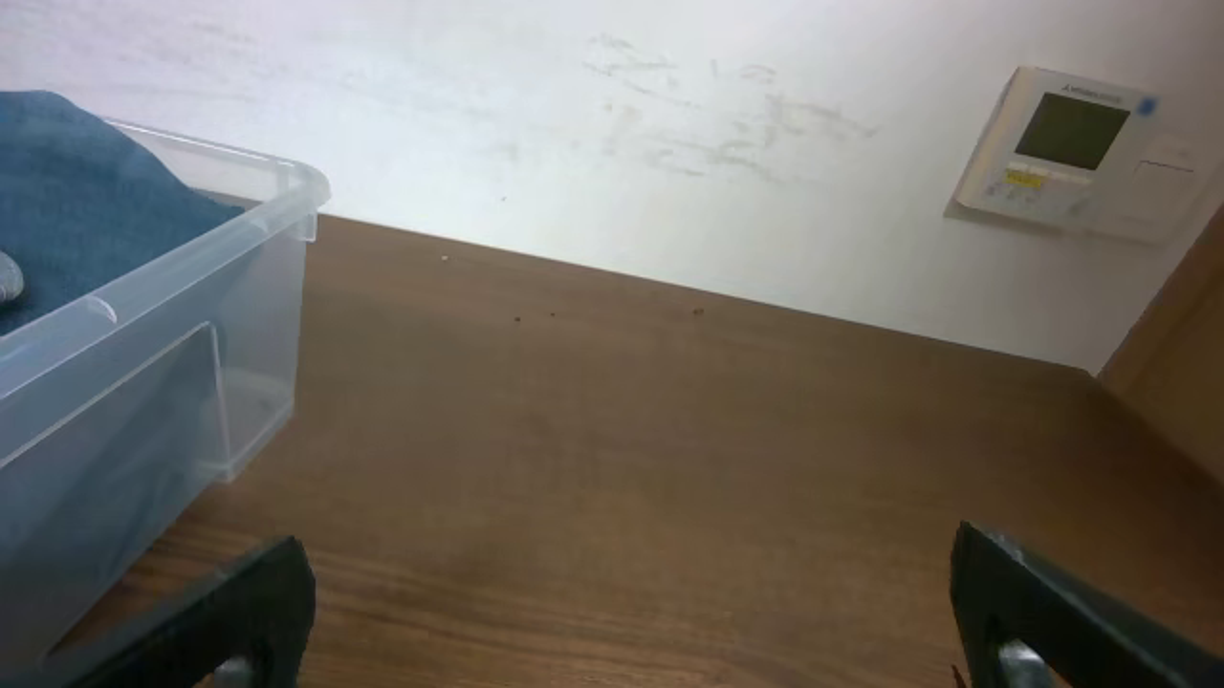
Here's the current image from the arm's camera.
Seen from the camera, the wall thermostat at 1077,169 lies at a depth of 57.4 centimeters.
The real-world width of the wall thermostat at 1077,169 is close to 13.2 centimeters.
